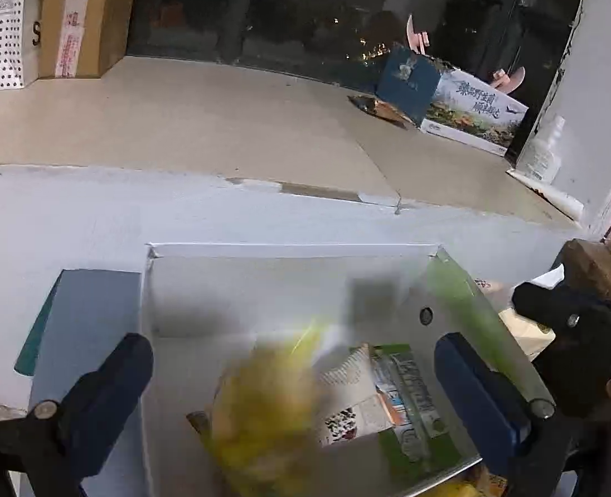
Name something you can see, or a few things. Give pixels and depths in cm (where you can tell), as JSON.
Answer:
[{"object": "blurred yellow crisp packet", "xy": [266, 425]}, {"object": "open white cardboard box", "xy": [247, 285], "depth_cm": 28.7}]

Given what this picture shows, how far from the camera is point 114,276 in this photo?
1.109ft

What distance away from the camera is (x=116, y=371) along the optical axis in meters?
0.083

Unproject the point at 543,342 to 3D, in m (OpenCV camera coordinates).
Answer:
(0.301, 0.121, 0.347)

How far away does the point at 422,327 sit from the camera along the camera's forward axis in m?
0.365

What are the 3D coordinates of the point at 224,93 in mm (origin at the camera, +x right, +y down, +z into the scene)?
(-133, -254, 515)

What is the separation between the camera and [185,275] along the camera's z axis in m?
0.259

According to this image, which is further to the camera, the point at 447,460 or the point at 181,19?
the point at 181,19

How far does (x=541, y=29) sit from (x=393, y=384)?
0.991 m

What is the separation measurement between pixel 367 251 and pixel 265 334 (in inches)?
5.23

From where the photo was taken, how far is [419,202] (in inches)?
15.39

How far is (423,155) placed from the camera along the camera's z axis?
533 mm

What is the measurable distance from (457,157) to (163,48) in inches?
27.16

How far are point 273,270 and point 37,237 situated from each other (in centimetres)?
26.5

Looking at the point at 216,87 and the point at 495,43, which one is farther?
the point at 495,43

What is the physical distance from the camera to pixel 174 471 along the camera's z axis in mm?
210

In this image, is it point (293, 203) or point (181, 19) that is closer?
point (293, 203)

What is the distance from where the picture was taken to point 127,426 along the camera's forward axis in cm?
22.6
